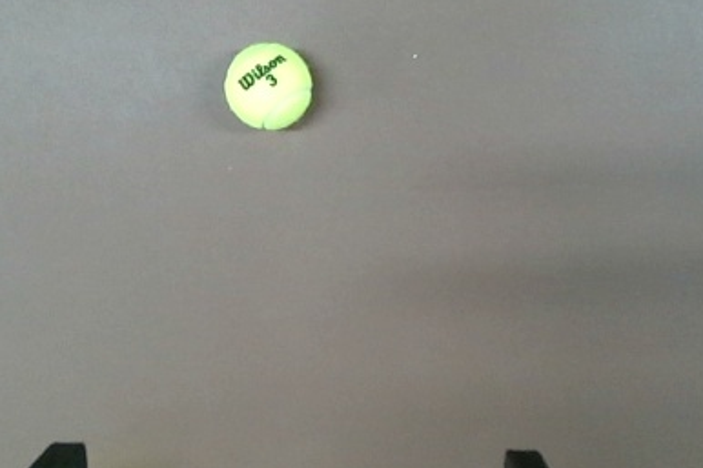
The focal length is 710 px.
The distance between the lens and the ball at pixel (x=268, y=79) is 53.5 cm.
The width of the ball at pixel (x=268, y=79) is 6.8 cm.
